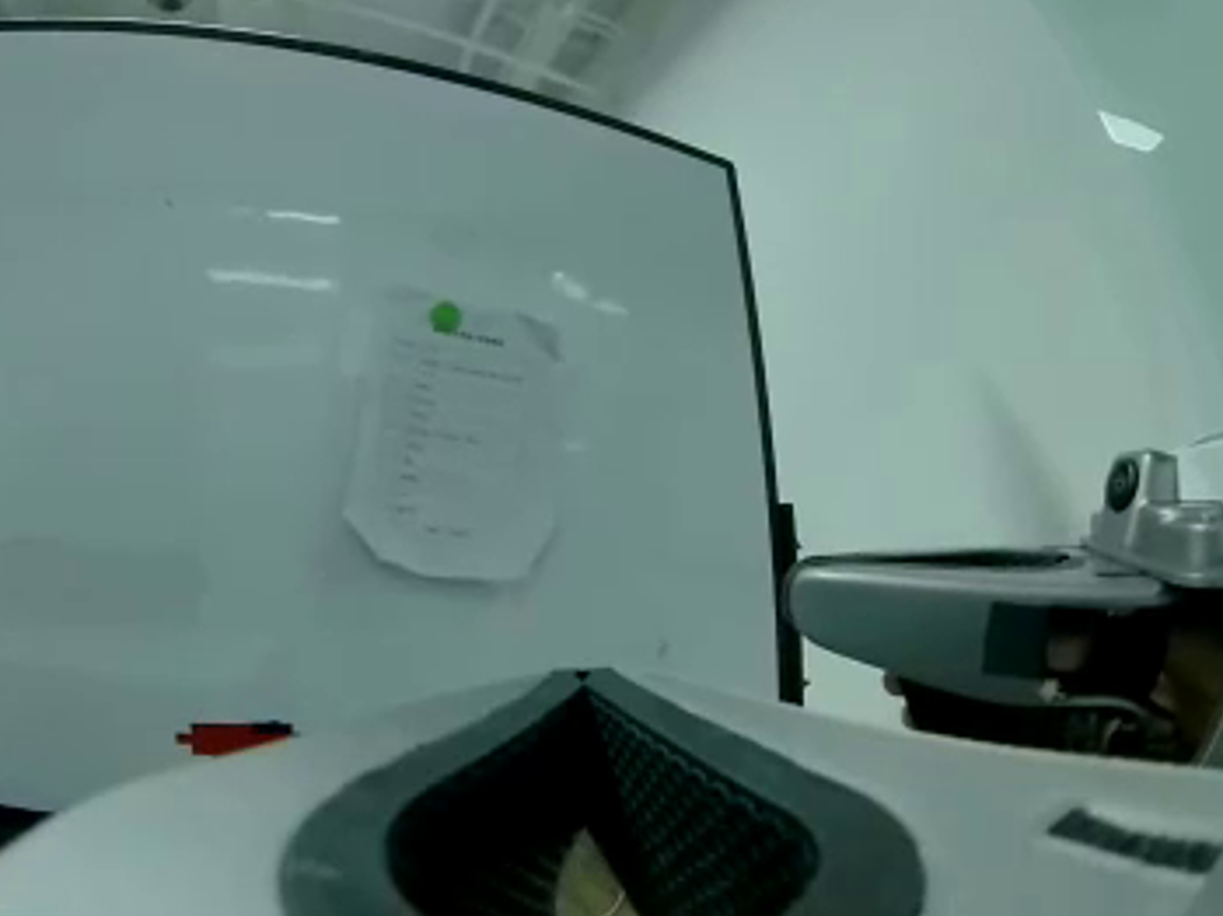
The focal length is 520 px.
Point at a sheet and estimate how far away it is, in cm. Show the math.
Position in the image: (456, 438)
Edge pixels: (440, 577), (474, 306)
Size in pixels = √((474 - 440)² + (577 - 306)²) = 273 px
True size ≈ 30.0 cm
Distance from the camera = focal length × true size / size in pixels = 520 × 30.0 / 273 = 57.1 cm
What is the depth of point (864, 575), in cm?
14.0
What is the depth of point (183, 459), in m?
0.436
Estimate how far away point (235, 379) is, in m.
0.471
